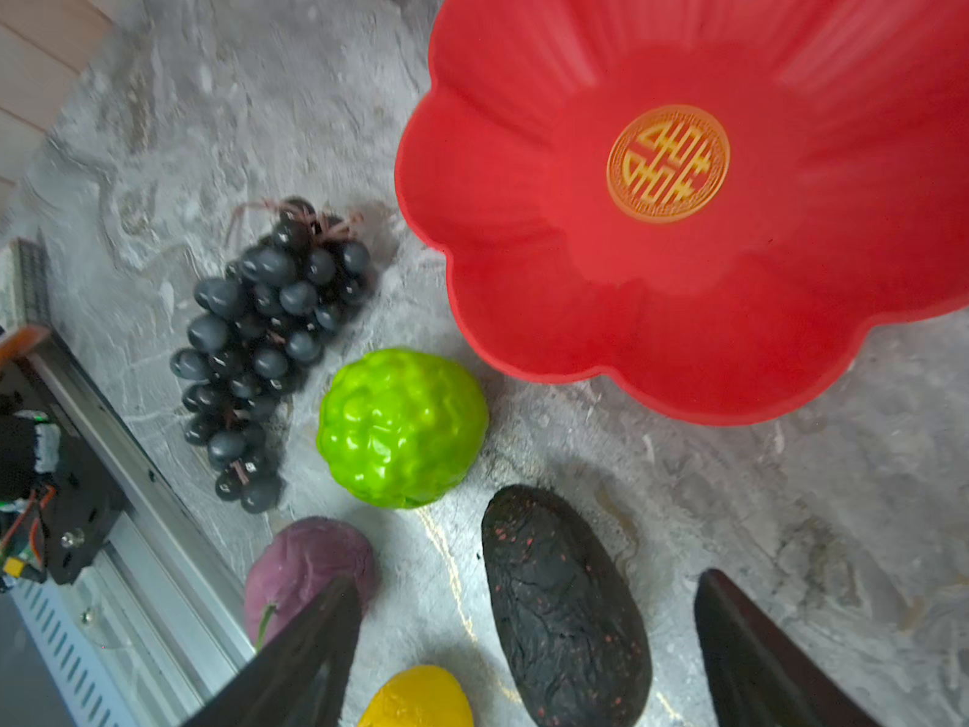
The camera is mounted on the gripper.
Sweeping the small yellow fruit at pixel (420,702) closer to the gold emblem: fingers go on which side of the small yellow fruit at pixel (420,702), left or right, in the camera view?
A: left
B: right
A
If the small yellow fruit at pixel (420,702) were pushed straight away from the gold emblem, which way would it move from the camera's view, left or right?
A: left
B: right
A
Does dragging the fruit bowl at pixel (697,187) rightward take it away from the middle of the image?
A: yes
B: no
A
